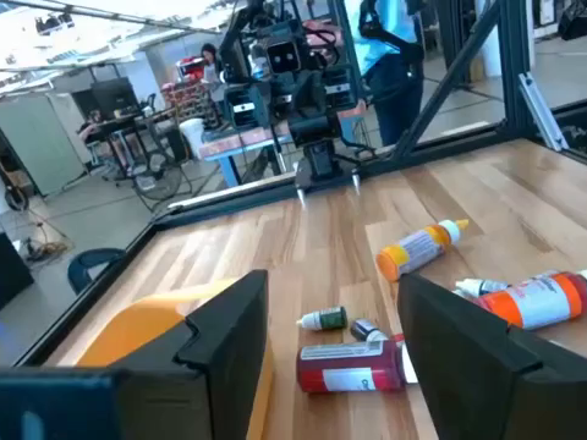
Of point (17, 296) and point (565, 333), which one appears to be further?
point (17, 296)

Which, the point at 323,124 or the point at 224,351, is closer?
the point at 224,351

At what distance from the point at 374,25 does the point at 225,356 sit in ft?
5.637

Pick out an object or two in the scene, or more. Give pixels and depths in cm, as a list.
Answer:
- red bottle (351, 364): 28.8 cm
- orange tube (546, 296): 29.0 cm

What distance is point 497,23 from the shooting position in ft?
2.256

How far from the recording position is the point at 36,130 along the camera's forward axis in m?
4.568

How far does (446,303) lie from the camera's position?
84mm

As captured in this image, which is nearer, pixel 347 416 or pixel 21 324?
pixel 347 416

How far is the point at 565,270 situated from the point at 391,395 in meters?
0.205

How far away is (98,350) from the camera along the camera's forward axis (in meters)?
0.332

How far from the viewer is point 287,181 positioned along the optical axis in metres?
0.827

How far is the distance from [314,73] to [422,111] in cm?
27.0

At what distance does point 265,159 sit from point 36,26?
12.214ft

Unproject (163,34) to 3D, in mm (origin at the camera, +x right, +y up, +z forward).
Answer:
(-1537, 2188, 4711)

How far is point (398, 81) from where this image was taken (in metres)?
1.757

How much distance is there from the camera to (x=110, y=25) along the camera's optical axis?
4610mm

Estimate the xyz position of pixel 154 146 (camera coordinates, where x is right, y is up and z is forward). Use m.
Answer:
(-1.740, 0.928, 5.019)

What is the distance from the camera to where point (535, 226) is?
0.432 metres
